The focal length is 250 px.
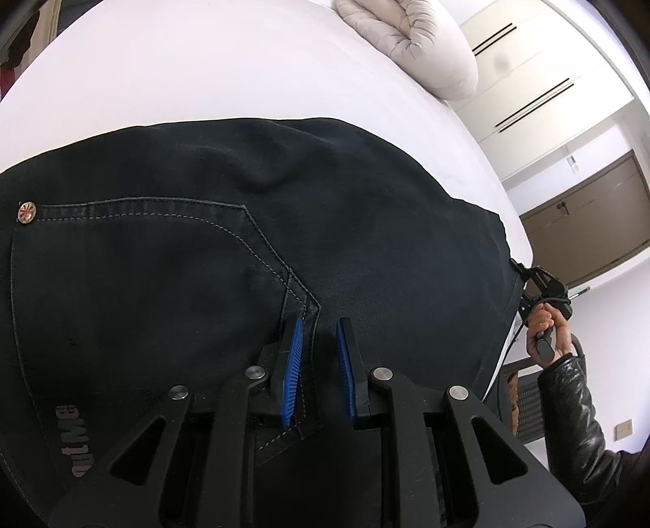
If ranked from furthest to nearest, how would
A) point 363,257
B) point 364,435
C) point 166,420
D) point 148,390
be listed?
1. point 363,257
2. point 364,435
3. point 148,390
4. point 166,420

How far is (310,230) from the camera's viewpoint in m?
0.136

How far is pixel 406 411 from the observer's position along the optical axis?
58 mm

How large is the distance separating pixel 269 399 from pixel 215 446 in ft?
0.080

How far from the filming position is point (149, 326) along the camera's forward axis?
83 millimetres

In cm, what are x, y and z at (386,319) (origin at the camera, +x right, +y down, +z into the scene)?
(4.0, 3.2, 14.4)

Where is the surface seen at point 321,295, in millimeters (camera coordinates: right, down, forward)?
(2, 15, 126)

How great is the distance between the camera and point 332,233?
14.2 centimetres

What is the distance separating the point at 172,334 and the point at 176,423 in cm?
4.4

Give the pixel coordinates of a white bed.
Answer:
(203, 73)

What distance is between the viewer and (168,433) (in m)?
0.047

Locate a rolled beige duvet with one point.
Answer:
[406, 41]

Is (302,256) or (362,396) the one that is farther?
(302,256)

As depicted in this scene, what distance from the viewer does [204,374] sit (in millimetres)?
89

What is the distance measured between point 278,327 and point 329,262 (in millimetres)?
45

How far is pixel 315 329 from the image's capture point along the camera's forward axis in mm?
118

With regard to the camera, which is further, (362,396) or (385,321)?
(385,321)

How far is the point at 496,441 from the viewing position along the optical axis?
44 mm

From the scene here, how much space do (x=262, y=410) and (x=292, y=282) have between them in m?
0.067
